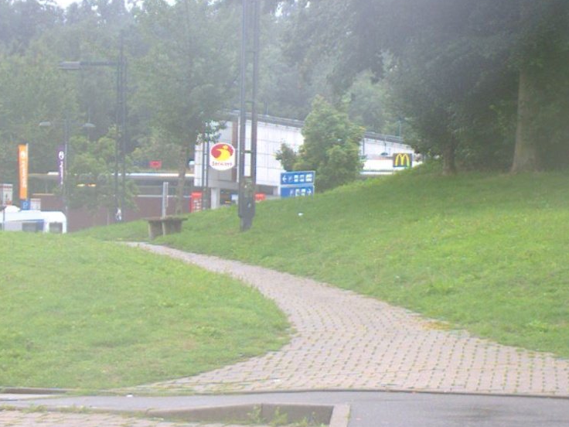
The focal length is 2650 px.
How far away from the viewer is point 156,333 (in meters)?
25.0

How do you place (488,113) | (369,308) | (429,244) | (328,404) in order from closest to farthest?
(328,404) < (369,308) < (429,244) < (488,113)

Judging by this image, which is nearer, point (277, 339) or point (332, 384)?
point (332, 384)

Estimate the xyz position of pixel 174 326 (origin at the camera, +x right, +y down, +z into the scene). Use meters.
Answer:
(-1.06, 1.08, 25.41)

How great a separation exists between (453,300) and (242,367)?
6.35 m

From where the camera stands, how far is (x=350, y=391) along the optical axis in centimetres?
2078

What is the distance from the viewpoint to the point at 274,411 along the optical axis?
19.2 m

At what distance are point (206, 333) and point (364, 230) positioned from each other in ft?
52.7

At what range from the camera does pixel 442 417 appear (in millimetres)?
18136

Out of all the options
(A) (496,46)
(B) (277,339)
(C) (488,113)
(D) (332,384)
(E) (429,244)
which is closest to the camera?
(D) (332,384)

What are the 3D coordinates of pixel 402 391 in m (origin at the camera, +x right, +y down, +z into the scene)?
(0.91, 1.38, 20.60)

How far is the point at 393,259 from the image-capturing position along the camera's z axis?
118 ft

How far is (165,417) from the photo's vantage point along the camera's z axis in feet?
64.3

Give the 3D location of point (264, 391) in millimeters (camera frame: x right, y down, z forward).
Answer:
(-164, 1431, 21386)

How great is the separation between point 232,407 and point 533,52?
26.0 m

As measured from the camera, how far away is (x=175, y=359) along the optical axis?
23.9 meters

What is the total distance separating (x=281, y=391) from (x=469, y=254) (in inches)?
521

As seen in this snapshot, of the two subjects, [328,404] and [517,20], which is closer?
[328,404]

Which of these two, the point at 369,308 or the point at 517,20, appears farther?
the point at 517,20

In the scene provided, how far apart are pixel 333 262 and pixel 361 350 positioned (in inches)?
513

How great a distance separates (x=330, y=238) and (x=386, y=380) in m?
19.3

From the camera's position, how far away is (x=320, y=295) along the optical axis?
31.8 metres

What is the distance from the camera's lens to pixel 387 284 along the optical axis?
33.3m
